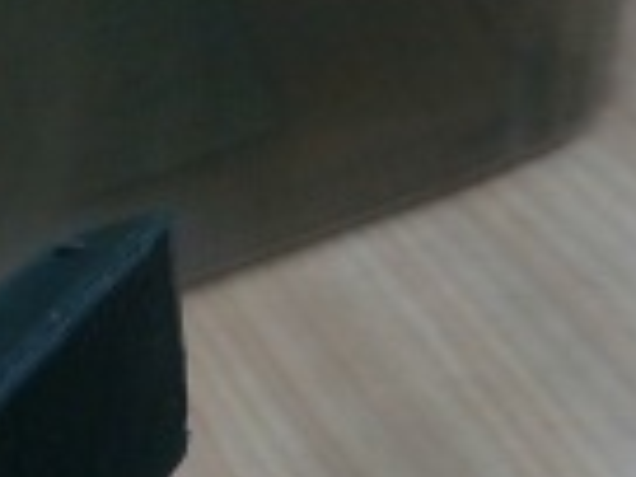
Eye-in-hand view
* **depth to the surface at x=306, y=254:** 21 cm
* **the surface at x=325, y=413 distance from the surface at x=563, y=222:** 6 cm
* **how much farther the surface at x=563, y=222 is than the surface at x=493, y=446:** 3 cm
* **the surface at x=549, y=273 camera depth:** 19 cm
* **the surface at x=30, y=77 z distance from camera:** 16 cm
